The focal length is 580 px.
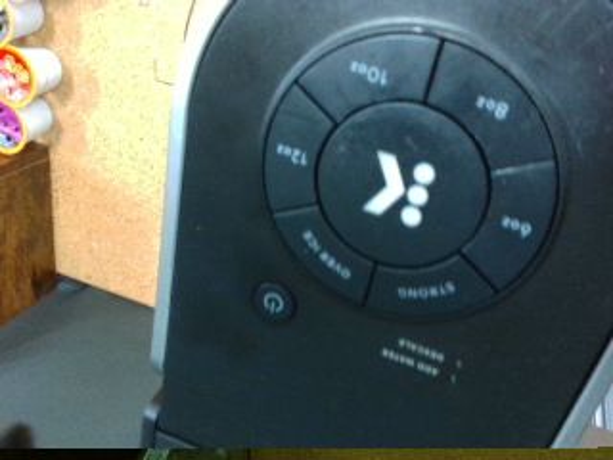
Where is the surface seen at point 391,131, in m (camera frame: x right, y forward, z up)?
(0.016, 0.127, 0.021)

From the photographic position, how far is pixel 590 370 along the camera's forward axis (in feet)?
0.448

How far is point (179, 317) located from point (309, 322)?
41 mm

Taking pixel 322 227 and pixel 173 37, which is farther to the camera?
pixel 173 37

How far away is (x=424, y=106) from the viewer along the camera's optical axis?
0.123 m

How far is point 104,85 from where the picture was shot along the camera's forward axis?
1.672 feet

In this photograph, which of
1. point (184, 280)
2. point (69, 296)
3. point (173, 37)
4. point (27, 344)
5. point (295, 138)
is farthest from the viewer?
point (69, 296)

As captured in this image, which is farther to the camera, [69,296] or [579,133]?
[69,296]

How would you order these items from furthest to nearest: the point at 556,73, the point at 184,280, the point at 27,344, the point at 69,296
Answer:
1. the point at 69,296
2. the point at 27,344
3. the point at 184,280
4. the point at 556,73

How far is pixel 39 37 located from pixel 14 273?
218 mm

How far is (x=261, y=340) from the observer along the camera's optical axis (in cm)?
16.4

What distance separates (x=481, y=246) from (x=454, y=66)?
0.040m

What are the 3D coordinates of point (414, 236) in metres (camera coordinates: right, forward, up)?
(0.023, 0.135, -0.002)

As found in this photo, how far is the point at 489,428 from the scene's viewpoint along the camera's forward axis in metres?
0.151

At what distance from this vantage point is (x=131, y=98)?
506 mm

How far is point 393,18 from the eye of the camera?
4.67 inches

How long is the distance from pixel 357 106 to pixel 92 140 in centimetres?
46.4

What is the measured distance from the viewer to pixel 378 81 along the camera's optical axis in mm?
124

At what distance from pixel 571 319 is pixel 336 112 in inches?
2.76

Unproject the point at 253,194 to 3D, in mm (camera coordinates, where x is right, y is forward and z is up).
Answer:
(-16, 145, 9)

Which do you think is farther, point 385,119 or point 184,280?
point 184,280

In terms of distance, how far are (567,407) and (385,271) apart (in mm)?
55

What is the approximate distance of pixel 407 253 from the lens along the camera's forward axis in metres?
0.137
